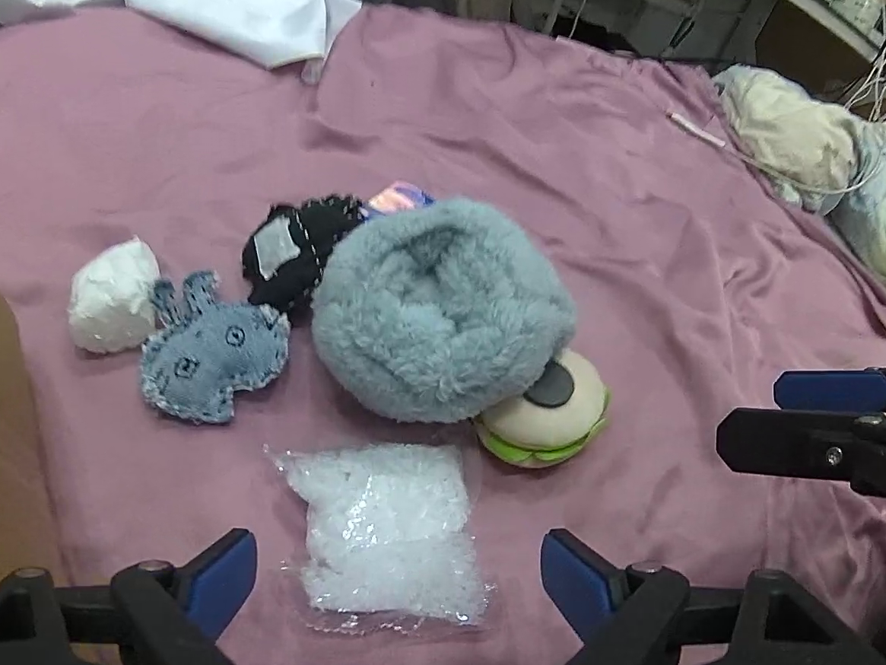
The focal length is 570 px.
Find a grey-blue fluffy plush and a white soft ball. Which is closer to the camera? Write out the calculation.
Grey-blue fluffy plush: at (444, 313), depth: about 19.0 cm
White soft ball: at (115, 294), depth: about 21.3 cm
Depths: 19.0 < 21.3
Answer: grey-blue fluffy plush
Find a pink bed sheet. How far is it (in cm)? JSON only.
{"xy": [560, 160], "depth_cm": 36.4}
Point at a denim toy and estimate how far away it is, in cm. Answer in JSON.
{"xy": [214, 360], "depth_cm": 21.9}
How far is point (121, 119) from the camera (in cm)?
31.8
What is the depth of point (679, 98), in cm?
52.3
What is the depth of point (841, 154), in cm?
42.4
